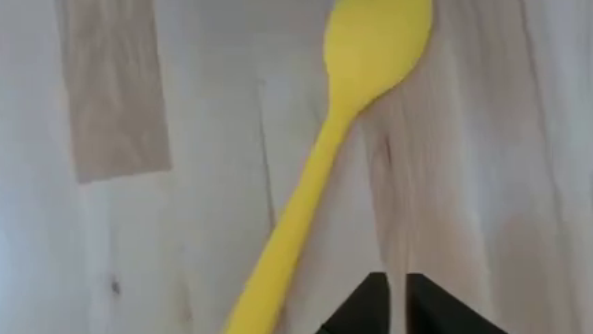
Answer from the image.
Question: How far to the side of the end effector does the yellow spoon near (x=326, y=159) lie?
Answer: Left 0.023 metres.

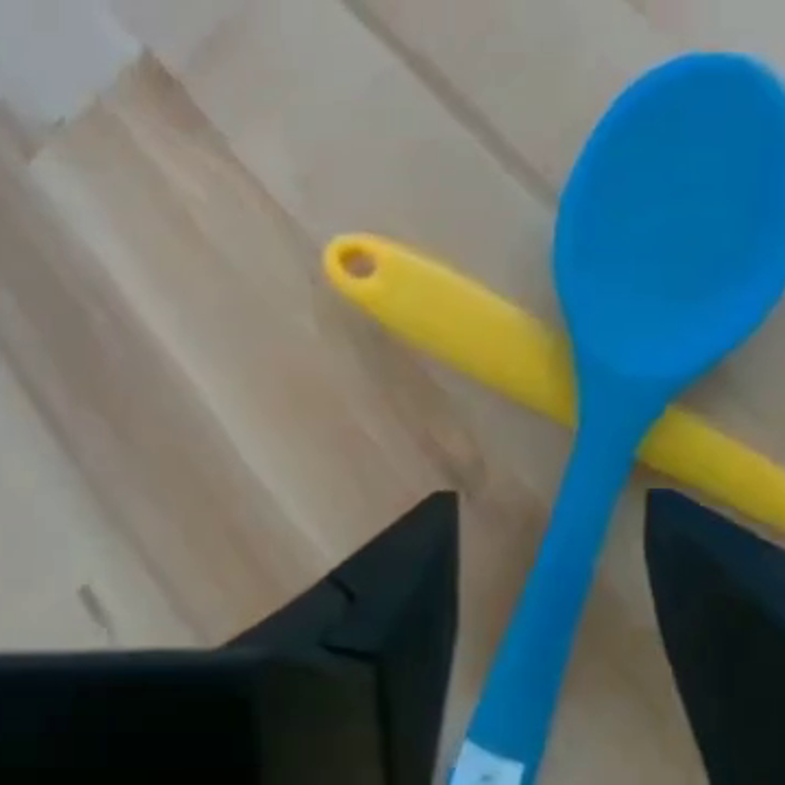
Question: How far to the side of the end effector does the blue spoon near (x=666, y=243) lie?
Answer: Right 0.020 metres.

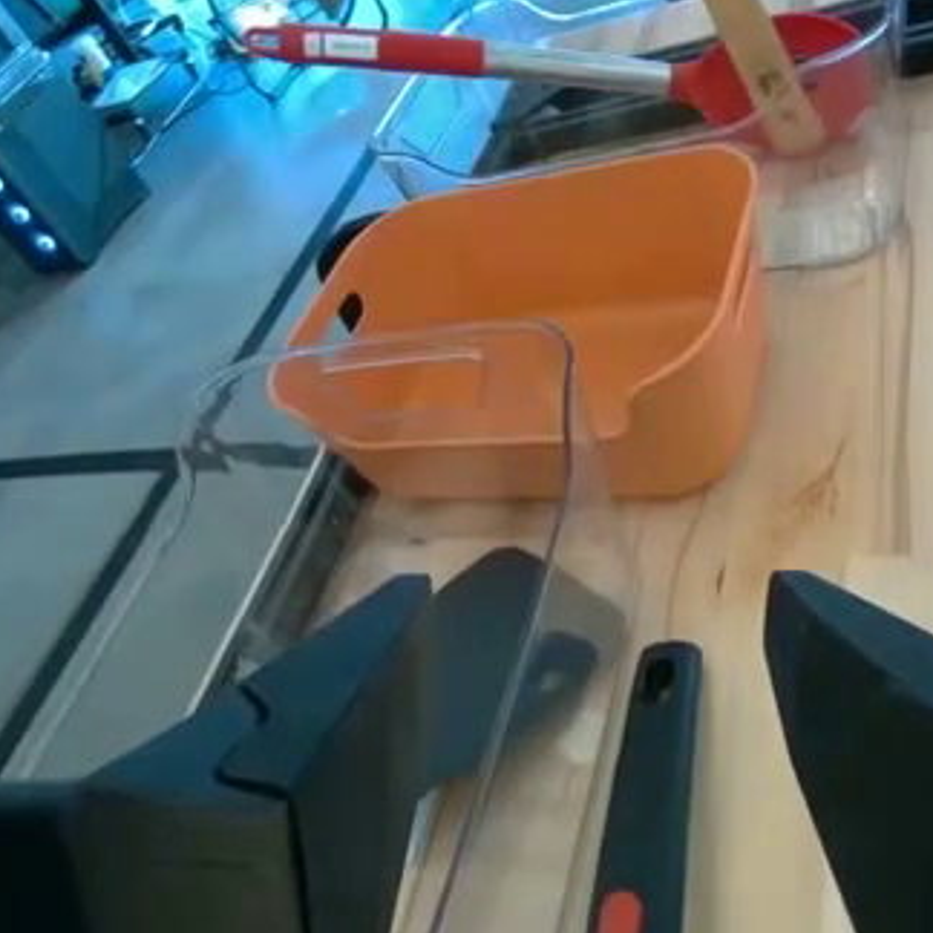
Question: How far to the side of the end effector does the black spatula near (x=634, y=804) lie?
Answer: Right 0.022 metres.

